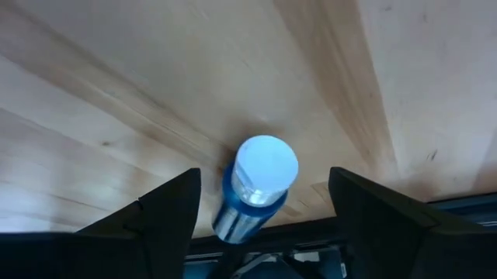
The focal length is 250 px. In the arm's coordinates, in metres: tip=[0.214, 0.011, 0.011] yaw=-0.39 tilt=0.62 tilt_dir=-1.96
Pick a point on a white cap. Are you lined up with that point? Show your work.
White cap: at (265, 163)
Where the gripper would land, going straight down: (271, 180)
Error right in the picture ≈ -0.002 m
Error up in the picture ≈ 0.003 m
Picture right, in the arm's axes = (cos(yaw), sin(yaw)) = (cos(-0.39), sin(-0.39)) = (0.925, -0.380)
Picture up, in the arm's axes = (-sin(yaw), cos(yaw)) = (0.380, 0.925)
Move = error right × picture right + error up × picture up = -0.002 × (0.925, -0.380) + 0.003 × (0.380, 0.925) = (-0.001, 0.004) m
New position = tip + move = (0.214, 0.011) + (-0.001, 0.004) = (0.213, 0.015) m
Distance to move = √((-0.001)² + 0.004²) = 0.004 m
Lined up (within 0.02 m)? 0.004 < 0.02, so yes
